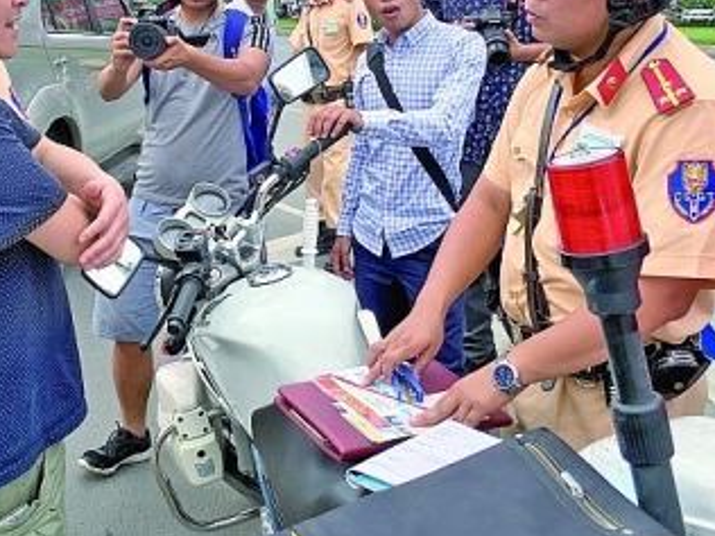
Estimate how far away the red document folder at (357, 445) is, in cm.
152.0
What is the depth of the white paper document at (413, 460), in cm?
135.6
